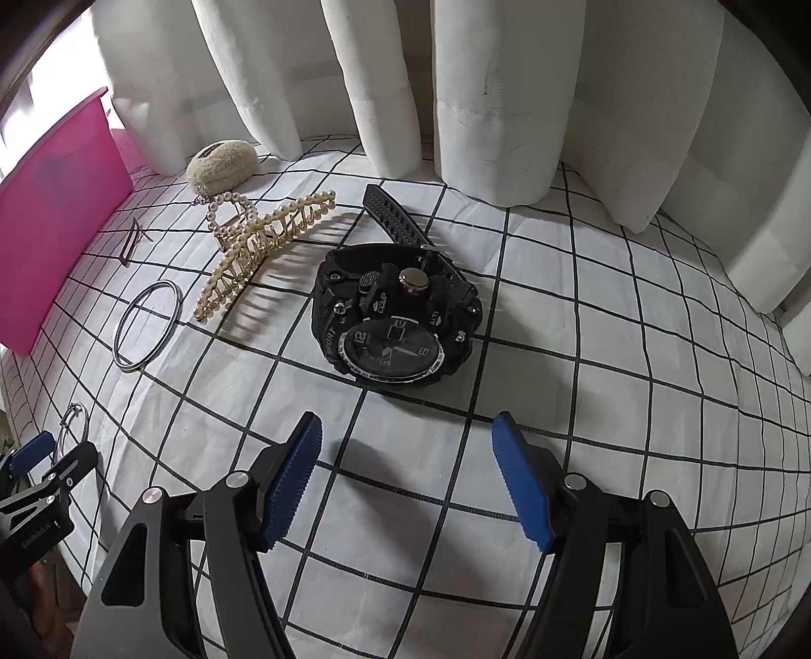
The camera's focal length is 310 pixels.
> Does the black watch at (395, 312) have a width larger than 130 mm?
no
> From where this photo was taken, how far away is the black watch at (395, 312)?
96 mm
